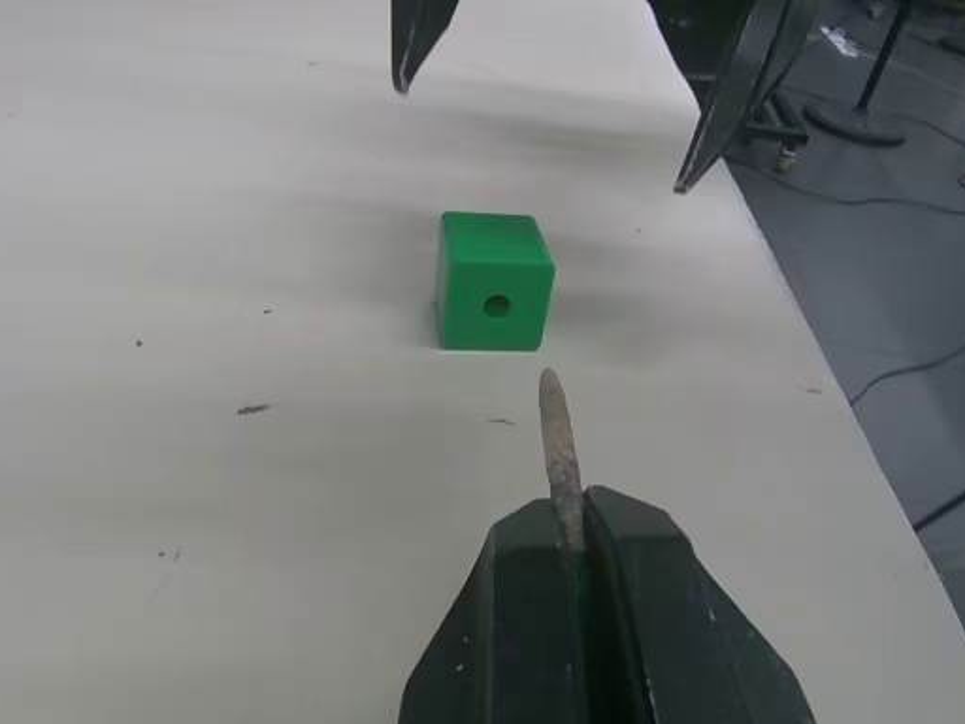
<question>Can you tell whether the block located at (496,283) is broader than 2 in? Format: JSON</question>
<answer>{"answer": false}</answer>
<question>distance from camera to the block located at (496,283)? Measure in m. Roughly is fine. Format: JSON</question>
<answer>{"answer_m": 0.20}</answer>
